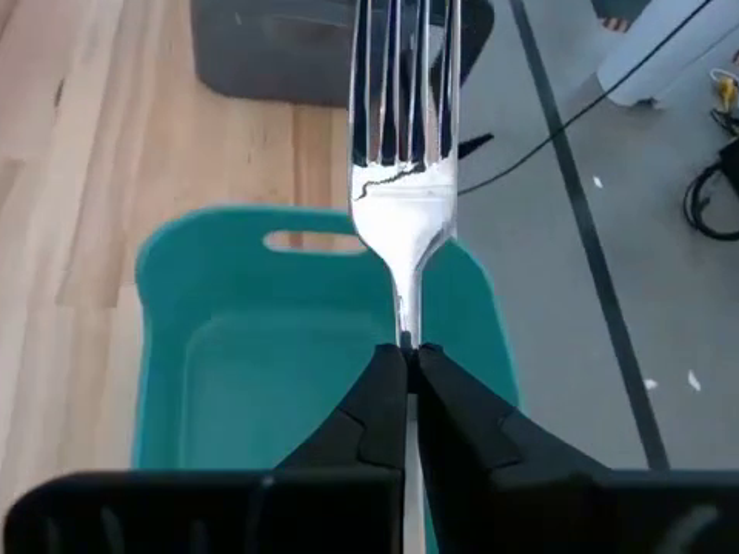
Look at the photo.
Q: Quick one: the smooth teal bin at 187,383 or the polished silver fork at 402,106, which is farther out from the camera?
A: smooth teal bin
